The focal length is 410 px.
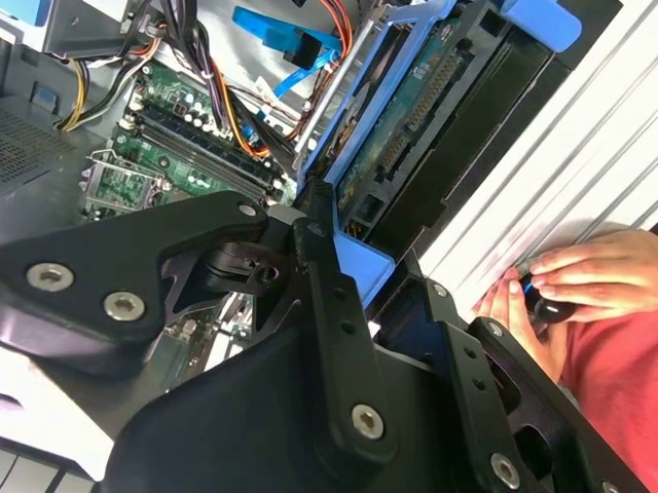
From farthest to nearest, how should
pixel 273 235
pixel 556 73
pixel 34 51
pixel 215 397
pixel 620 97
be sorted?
pixel 620 97 > pixel 34 51 > pixel 556 73 > pixel 273 235 > pixel 215 397

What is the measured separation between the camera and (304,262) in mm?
97

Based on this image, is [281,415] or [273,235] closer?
[281,415]

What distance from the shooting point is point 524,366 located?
105mm

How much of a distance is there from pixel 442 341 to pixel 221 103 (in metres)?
0.290

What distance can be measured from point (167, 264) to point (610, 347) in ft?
2.362

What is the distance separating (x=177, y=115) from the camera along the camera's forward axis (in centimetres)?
37.5

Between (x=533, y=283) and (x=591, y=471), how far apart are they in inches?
15.92

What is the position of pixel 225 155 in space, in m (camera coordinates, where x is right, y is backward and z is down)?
(-0.095, -0.380, -0.083)

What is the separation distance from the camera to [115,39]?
0.957 ft

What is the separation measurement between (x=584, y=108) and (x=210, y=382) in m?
0.449

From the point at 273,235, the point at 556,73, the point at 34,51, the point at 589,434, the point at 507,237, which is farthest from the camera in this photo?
the point at 507,237

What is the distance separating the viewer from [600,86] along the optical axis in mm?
382

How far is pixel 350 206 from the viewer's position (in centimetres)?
13.9

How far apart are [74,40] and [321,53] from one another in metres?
0.160

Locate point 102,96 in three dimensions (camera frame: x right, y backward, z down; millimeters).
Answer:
(-210, -377, -139)

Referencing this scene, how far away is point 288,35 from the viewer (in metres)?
0.244

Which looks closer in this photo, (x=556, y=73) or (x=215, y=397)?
(x=215, y=397)

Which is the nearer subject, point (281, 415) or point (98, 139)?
point (281, 415)

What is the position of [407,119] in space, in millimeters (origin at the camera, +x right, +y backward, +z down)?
(25, -124, -38)

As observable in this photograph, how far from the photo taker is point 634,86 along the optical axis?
1.252 ft

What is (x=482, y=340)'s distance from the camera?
0.373ft

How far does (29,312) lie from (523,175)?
0.449 metres
